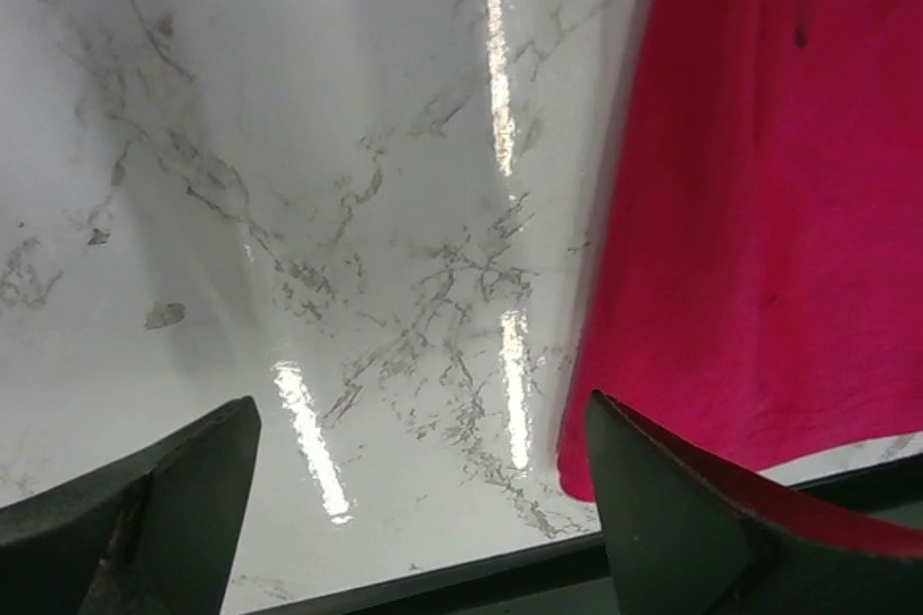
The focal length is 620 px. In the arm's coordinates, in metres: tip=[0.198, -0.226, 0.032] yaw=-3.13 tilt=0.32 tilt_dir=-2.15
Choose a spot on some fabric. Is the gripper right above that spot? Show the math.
Fabric: pixel (755, 317)
Going straight down, the gripper lands at: (401, 351)
Gap right in the picture ≈ 0.097 m
Gap up in the picture ≈ 0.007 m
Picture right, in the arm's axes = (cos(yaw), sin(yaw)) = (cos(-3.13), sin(-3.13)) = (-1.000, -0.012)
Picture up, in the arm's axes = (-sin(yaw), cos(yaw)) = (0.012, -1.000)
Move = gap right × picture right + gap up × picture up = 0.097 × (-1.000, -0.012) + 0.007 × (0.012, -1.000) = (-0.097, -0.008) m
Target = tip + move = (0.198, -0.226) + (-0.097, -0.008) = (0.101, -0.234) m
Length of the move = √((-0.097)² + (-0.008)²) = 0.097 m
Lined up (within 0.02 m)? 0.097 ≥ 0.02, so no
